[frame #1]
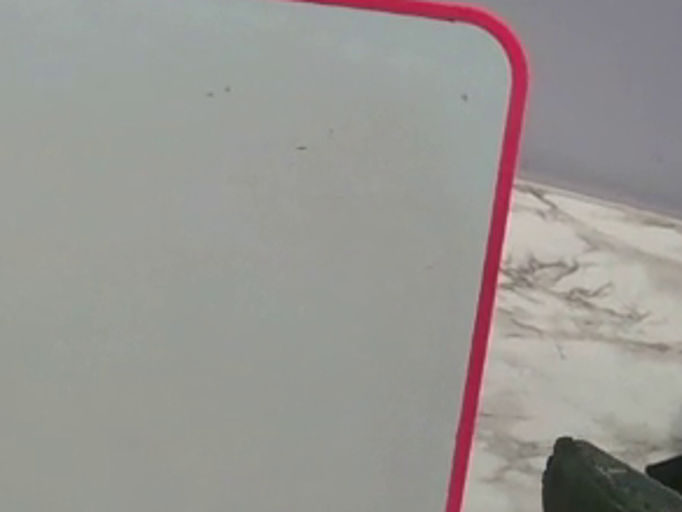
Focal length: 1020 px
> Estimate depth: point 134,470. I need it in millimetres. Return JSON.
{"answer_mm": 375}
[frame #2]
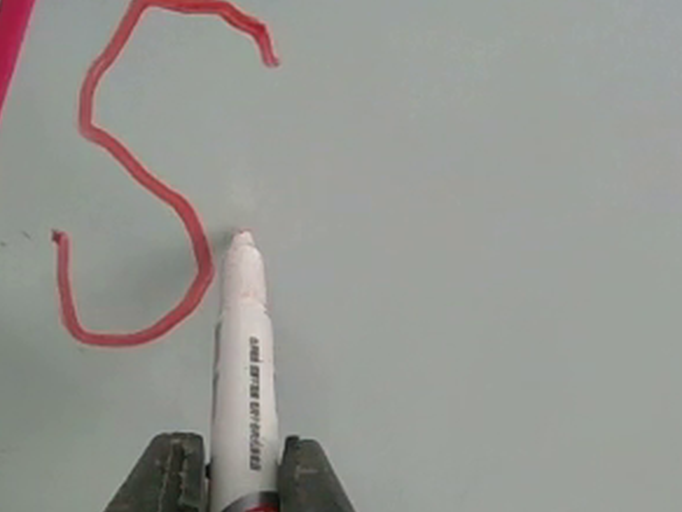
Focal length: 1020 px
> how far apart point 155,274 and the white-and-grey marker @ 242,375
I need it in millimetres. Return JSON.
{"answer_mm": 61}
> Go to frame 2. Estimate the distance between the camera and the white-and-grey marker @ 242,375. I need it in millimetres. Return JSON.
{"answer_mm": 153}
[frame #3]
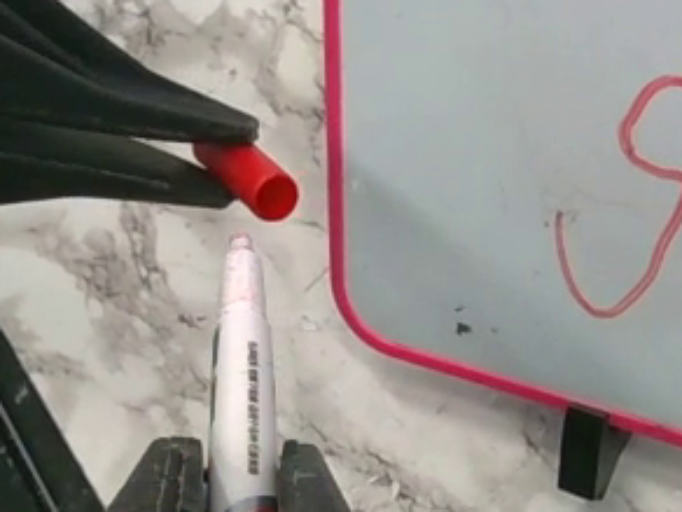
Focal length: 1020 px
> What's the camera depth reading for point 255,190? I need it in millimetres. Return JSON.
{"answer_mm": 215}
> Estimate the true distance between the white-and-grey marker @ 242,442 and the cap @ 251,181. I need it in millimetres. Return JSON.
{"answer_mm": 86}
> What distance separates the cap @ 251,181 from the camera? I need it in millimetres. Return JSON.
{"answer_mm": 216}
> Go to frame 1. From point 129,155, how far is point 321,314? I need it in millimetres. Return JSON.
{"answer_mm": 90}
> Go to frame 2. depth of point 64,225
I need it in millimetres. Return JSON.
{"answer_mm": 201}
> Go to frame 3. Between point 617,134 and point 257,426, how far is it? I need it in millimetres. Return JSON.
{"answer_mm": 180}
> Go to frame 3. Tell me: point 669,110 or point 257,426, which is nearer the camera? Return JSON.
{"answer": "point 257,426"}
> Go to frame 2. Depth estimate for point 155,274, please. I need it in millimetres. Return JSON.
{"answer_mm": 208}
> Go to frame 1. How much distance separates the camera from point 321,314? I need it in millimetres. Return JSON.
{"answer_mm": 369}
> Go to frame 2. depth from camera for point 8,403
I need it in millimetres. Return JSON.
{"answer_mm": 216}
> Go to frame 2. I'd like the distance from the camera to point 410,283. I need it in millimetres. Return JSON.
{"answer_mm": 216}
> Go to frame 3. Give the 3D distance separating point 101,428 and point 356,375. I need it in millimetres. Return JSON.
{"answer_mm": 118}
